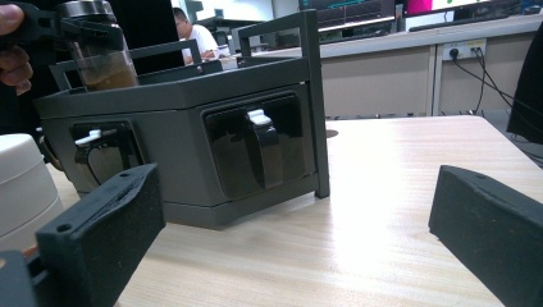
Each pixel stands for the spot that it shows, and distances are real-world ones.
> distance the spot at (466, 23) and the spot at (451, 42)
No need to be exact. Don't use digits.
twenty-four centimetres
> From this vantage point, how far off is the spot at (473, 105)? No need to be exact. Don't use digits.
one hundred sixty-five centimetres
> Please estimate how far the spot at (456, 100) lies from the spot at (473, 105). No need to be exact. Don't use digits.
ten centimetres
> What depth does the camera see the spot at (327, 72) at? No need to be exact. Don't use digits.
one hundred eighty-two centimetres
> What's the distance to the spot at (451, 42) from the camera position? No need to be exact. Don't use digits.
one hundred fifty-eight centimetres
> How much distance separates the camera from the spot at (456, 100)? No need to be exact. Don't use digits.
one hundred sixty-seven centimetres
